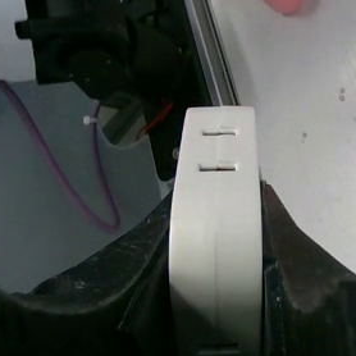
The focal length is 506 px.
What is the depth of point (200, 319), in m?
0.091
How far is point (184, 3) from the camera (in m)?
0.461
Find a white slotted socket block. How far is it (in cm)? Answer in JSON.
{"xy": [218, 288], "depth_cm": 8.9}
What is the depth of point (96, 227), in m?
0.501
